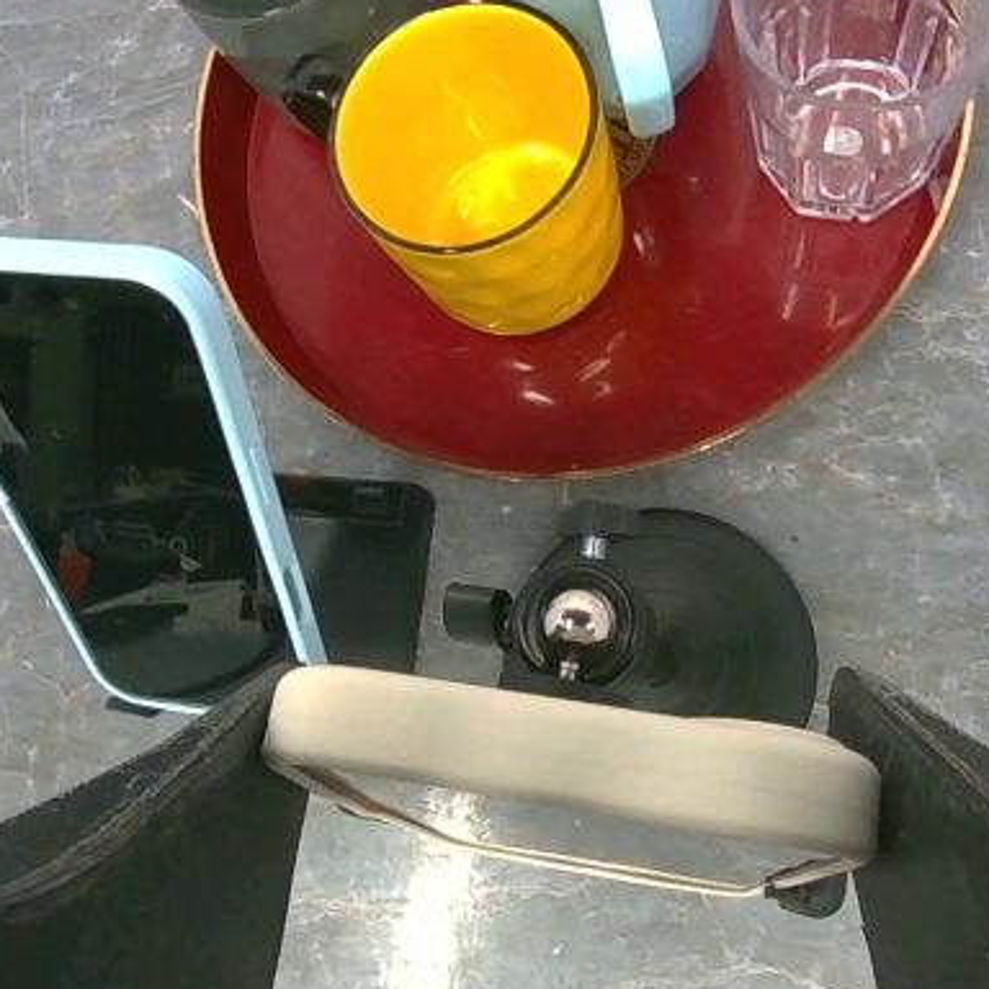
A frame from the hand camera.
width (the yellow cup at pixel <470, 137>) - 8cm
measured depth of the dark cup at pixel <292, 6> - 33cm
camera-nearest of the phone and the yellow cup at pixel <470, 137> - the phone
